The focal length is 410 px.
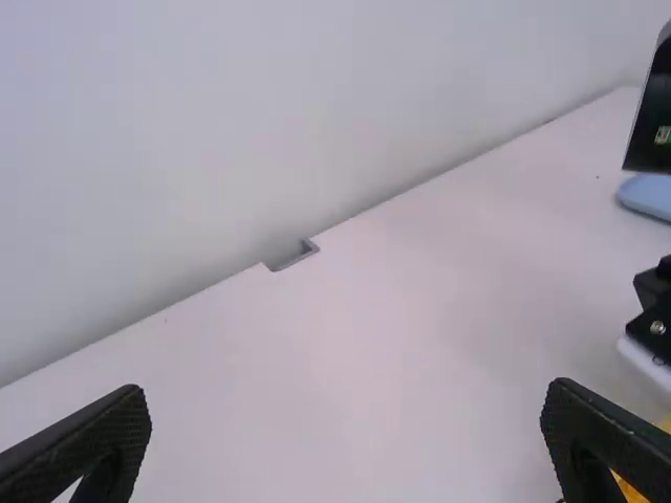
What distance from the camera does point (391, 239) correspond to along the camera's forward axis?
1.636 feet

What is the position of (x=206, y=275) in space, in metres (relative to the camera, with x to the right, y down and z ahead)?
(-0.165, 0.023, 0.486)

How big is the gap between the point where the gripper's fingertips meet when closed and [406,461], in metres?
0.228

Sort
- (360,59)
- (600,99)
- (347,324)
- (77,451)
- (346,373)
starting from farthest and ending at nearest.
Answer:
(600,99) > (360,59) > (347,324) > (346,373) > (77,451)

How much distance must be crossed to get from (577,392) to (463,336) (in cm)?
29.8

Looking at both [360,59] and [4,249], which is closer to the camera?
[4,249]

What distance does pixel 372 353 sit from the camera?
366mm

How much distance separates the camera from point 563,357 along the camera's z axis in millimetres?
341

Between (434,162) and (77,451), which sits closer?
(77,451)

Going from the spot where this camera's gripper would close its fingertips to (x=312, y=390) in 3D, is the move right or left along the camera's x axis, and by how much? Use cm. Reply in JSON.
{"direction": "left", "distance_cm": 2.7}

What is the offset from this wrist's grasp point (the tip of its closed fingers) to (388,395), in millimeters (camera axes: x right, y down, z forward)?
(35, 79, 236)

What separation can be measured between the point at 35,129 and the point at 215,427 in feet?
0.936

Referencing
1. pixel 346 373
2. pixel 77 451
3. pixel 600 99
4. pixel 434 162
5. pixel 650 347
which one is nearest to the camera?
pixel 77 451

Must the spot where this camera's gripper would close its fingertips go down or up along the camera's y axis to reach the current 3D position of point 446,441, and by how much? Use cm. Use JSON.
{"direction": "down", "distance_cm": 10.1}

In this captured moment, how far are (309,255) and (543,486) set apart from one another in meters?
0.324

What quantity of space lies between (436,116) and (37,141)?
1.541ft

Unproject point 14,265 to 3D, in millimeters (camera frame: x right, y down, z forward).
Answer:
(-301, 9, 368)

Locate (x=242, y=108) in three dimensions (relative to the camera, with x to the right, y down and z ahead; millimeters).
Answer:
(-106, -152, 423)

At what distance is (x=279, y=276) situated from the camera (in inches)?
18.47

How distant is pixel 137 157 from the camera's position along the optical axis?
0.387 m

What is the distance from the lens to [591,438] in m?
0.077

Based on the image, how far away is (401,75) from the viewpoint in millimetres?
516

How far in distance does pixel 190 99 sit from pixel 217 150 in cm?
5.7

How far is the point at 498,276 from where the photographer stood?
42.8cm

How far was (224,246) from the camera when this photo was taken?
1.588 feet

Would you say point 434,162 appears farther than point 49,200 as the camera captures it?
Yes

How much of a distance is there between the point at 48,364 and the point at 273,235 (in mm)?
276
